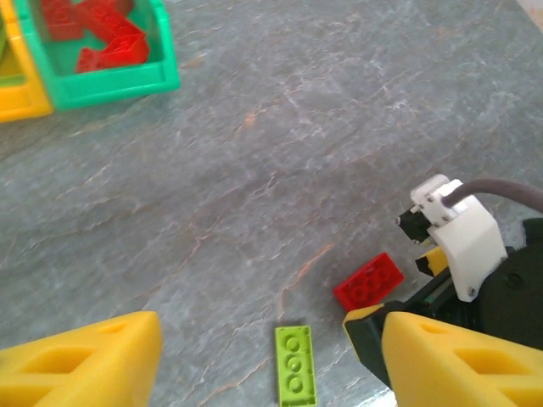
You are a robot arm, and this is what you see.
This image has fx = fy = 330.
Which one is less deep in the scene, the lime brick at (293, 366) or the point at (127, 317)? The point at (127, 317)
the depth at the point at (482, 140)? Approx. 0.447 metres
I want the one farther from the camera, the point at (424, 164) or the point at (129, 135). The point at (424, 164)
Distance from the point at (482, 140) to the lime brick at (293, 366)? Approx. 0.385 metres
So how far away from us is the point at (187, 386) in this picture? Approx. 0.276 metres
